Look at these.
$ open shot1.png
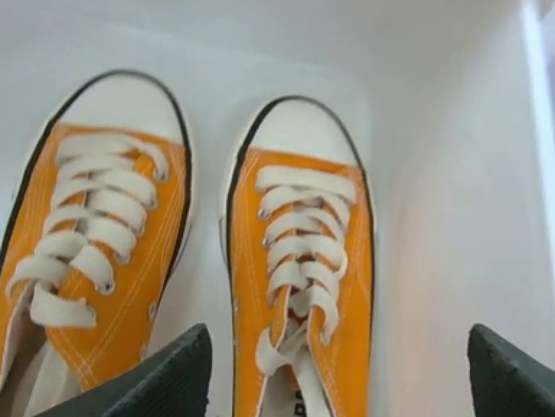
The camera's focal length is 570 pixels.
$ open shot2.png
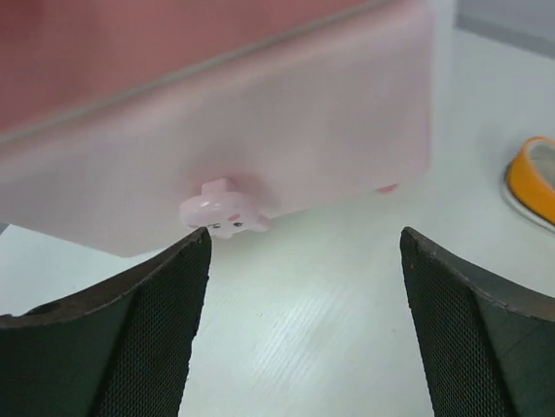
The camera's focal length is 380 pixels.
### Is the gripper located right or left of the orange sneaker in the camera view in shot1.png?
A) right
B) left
A)

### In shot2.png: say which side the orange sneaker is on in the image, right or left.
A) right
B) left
A)

